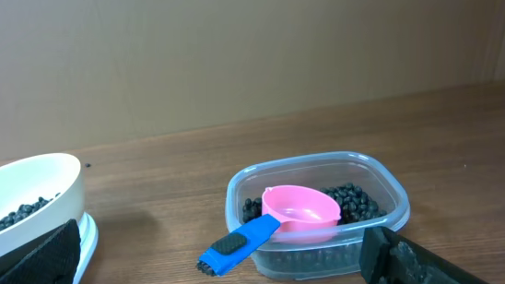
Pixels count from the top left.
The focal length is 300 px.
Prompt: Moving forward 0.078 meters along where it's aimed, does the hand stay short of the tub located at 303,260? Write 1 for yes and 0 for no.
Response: 1

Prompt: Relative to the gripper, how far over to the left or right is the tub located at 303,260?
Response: 6.6 centimeters right

